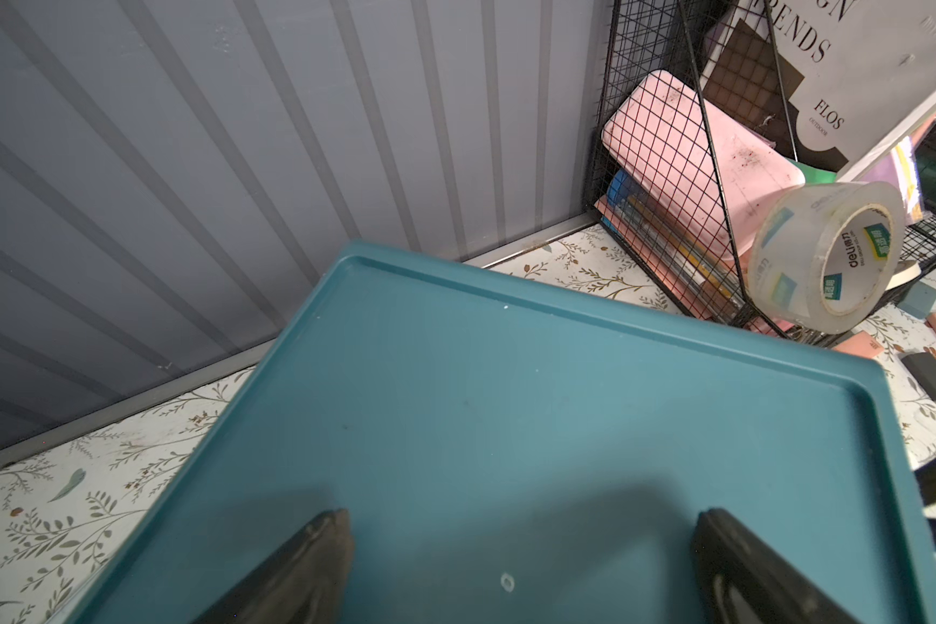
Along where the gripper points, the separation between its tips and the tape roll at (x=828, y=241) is 19.2 centimetres.
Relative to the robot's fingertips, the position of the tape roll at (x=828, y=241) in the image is higher.
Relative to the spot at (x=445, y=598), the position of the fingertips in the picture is higher.
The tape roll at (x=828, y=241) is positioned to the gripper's right.
